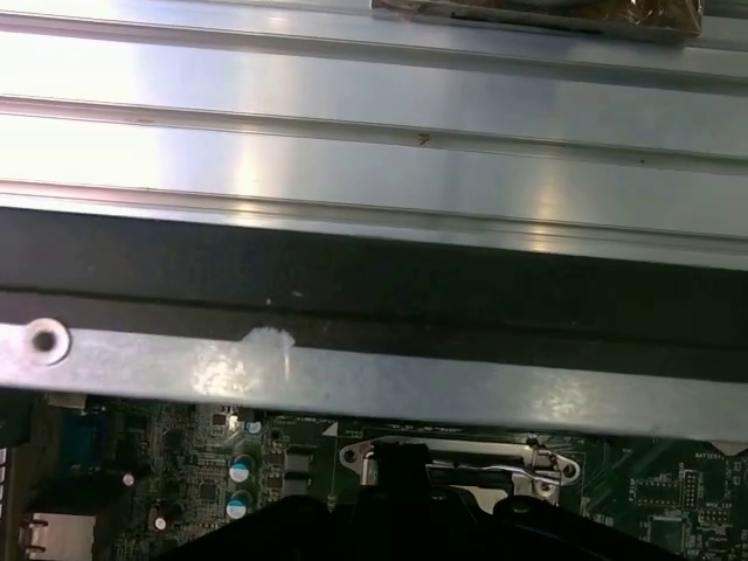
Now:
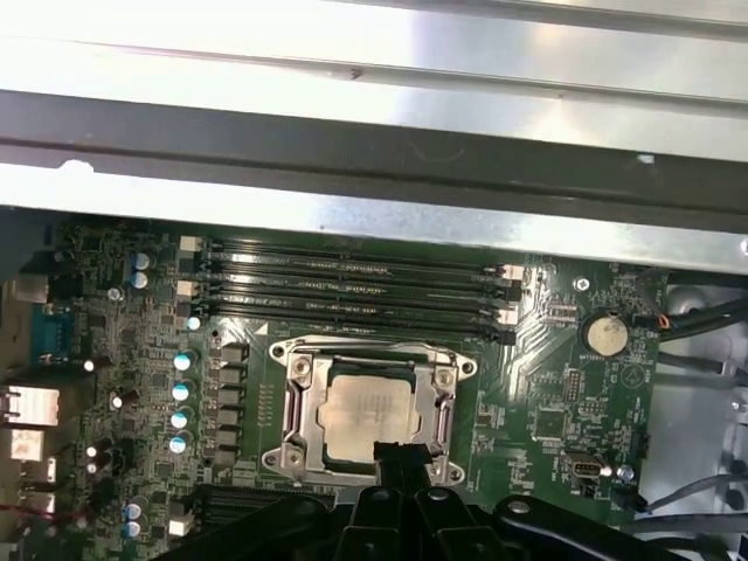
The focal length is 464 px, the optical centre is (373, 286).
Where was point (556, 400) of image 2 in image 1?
[672, 507]
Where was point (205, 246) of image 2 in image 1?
hidden
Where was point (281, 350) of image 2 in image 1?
[353, 454]
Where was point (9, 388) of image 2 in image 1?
[34, 516]
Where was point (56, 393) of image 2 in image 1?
[92, 521]
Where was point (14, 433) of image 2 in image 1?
out of view
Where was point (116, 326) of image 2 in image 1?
[159, 428]
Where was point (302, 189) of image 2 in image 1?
[625, 374]
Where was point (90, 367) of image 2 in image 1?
[129, 482]
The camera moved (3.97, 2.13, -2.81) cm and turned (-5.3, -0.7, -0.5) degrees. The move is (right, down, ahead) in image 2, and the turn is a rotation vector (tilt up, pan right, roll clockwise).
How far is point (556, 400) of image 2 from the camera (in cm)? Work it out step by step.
Match in image 1: (672, 507)
Lens distortion: small
Without the rotation = (672, 507) rotated by (5.3, 0.7, 0.5) degrees = (667, 460)
Parallax in x = 667 − 556 = 111 px
Pixels from centre = 667 − 373 = 294 px
Depth = (focal length × move right − pixels from centre × move ahead) / parallax = (464 × 3.97 − 294 × (-2.81)) / 111 = (1842.08 − (-826.14)) / 111 = 2668.22 / 111 = 24.0 cm
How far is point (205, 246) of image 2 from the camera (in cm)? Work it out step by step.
Match in image 1: hidden, so can't triangulate
Depth ≈ 21.6 cm
